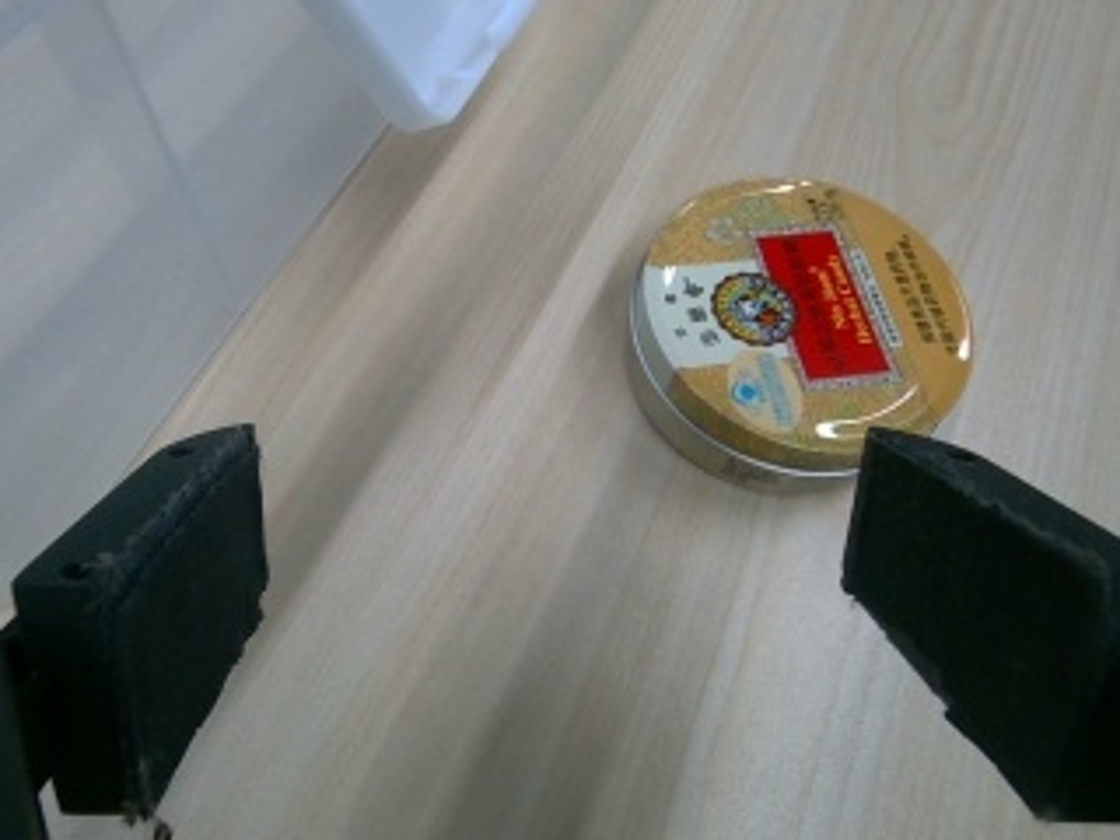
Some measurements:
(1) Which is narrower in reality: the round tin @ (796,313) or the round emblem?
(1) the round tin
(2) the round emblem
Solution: (2)
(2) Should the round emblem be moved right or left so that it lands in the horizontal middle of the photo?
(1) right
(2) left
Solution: (2)
